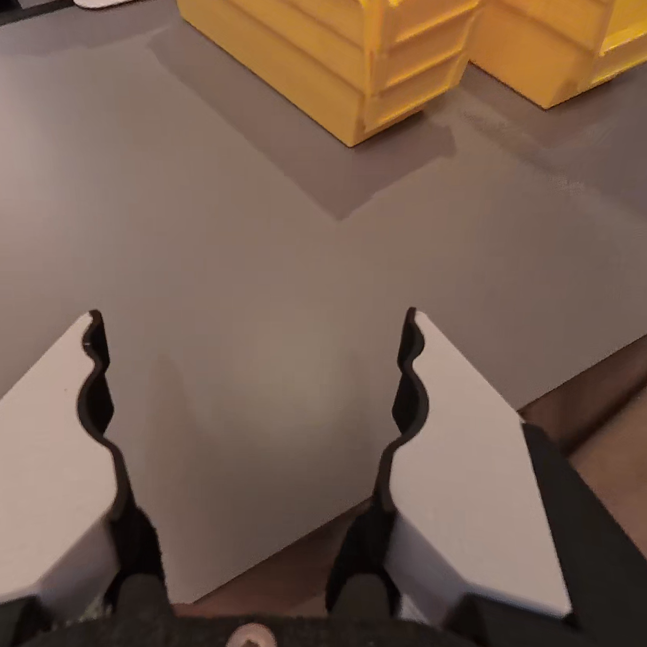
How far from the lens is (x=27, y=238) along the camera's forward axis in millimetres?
279

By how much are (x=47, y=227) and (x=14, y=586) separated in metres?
0.301

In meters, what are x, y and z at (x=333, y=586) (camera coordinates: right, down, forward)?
(0.003, 0.125, 0.196)

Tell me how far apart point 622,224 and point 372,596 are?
346 mm

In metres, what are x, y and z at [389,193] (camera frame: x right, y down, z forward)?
(0.043, -0.092, 0.331)

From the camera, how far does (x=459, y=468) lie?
0.266ft

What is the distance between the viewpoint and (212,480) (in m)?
0.207

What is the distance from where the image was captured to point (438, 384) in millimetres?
104

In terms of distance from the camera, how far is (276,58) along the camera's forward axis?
35.9 cm

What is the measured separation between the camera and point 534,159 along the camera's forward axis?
36.3 centimetres

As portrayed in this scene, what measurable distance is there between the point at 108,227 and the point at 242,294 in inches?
4.51

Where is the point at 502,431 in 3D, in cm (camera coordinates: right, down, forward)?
(3.5, 2.2, 9.2)

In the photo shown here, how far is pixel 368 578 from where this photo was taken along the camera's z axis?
0.059m

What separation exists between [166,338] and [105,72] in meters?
0.303

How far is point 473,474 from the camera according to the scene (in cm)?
8.0

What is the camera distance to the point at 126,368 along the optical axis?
9.25 inches

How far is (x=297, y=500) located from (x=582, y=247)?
0.818ft
